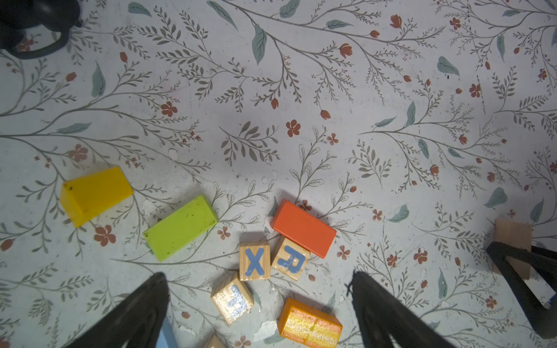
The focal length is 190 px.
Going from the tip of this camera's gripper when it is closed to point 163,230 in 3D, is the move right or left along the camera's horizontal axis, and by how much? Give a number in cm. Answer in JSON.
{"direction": "left", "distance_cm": 8.8}

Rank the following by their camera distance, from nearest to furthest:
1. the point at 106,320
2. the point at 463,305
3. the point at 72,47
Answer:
1. the point at 106,320
2. the point at 72,47
3. the point at 463,305

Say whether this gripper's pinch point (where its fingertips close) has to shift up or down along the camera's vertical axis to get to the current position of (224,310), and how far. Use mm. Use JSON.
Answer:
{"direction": "down", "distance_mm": 68}

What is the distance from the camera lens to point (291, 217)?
0.192 meters

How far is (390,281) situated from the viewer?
0.706ft

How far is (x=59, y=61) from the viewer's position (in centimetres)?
18.5

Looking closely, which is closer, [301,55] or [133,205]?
[133,205]

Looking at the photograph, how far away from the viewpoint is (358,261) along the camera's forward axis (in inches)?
8.36

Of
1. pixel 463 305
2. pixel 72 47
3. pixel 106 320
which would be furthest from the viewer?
pixel 463 305

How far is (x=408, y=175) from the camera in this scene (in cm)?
22.4

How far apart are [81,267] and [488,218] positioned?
1.443ft

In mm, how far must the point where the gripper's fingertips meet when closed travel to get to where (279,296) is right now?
129

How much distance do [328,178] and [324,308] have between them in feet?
0.423

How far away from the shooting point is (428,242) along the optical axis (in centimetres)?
22.2

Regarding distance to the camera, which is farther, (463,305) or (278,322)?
(463,305)

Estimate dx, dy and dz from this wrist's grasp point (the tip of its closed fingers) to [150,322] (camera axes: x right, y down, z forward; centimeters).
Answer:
(-4.6, 0.8, -1.3)

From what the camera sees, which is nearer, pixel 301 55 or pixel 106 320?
pixel 106 320

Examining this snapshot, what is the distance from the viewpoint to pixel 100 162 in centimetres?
18.6

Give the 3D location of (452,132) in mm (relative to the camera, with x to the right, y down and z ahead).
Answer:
(228, -44, 233)

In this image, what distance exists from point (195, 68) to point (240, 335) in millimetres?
257

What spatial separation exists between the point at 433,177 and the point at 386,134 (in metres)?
0.075

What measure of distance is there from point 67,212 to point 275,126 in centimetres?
20.5

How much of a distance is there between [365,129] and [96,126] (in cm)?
27.7

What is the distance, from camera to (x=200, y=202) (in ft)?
0.594

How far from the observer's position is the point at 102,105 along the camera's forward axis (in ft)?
0.617

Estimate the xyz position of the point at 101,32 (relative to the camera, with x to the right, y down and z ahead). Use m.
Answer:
(-0.158, -0.128, 0.191)

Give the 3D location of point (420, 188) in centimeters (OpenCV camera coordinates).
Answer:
(18.2, 1.8, 22.4)
